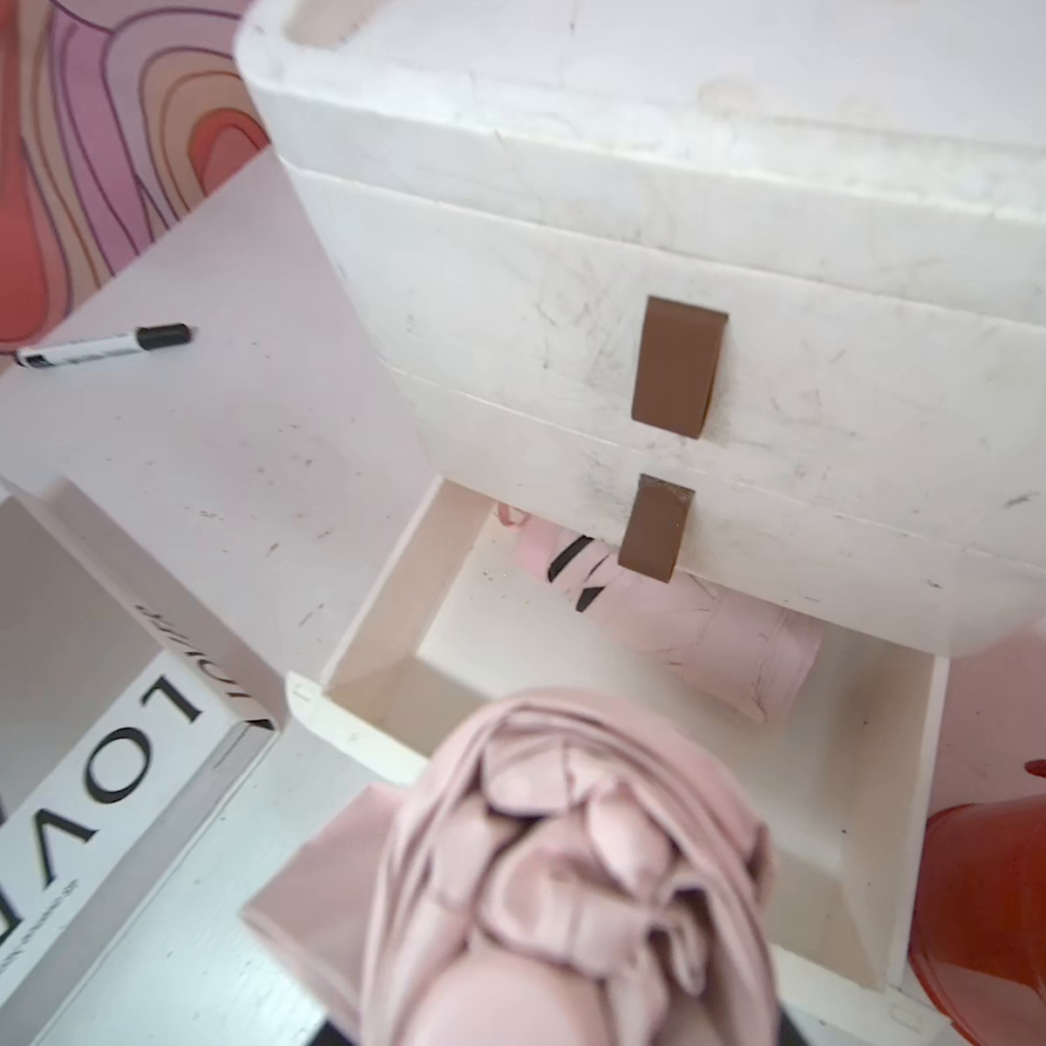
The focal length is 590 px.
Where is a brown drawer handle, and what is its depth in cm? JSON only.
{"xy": [682, 339], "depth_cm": 14.9}
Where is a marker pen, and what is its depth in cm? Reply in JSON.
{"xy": [146, 339], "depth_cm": 47.6}
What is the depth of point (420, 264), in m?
0.178
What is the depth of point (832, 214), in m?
0.114
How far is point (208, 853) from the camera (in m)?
0.305
